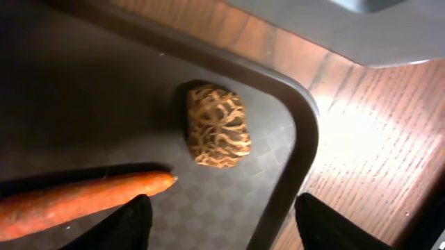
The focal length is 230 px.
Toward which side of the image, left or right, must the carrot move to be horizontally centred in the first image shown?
Right.
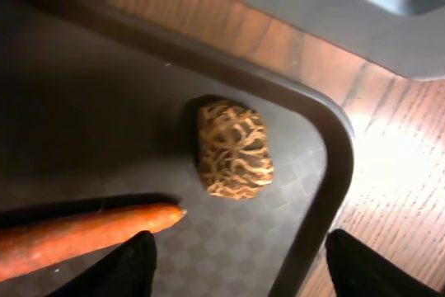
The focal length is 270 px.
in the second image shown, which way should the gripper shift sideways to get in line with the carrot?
Left.
